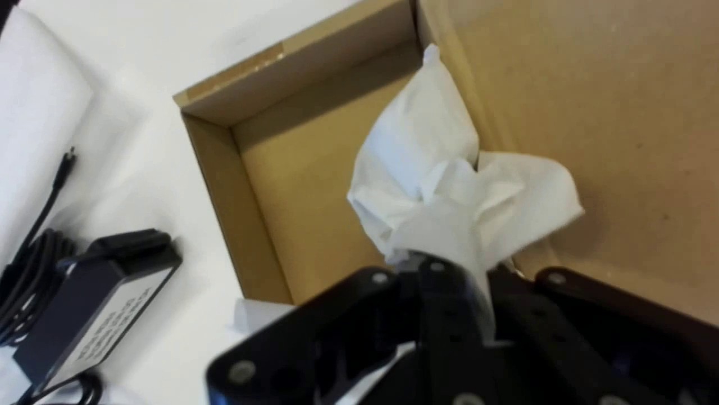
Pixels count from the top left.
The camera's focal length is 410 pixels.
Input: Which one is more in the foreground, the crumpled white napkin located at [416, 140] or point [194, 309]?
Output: crumpled white napkin located at [416, 140]
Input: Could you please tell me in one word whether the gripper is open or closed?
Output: Closed
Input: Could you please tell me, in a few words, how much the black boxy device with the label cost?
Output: Sorry, I can't tell its price.
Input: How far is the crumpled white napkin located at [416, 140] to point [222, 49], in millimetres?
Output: 157
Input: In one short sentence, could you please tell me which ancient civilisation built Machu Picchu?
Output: Machu Picchu was built by the Inca.
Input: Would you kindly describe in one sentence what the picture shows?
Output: A black gripper is at a crumpled white napkin over a shallow brown cardboard box, with a labelled black device and black cables on a white surface to the left.
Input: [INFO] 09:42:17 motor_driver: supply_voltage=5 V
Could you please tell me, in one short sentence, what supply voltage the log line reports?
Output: The log line reports a supply voltage of 5 V.
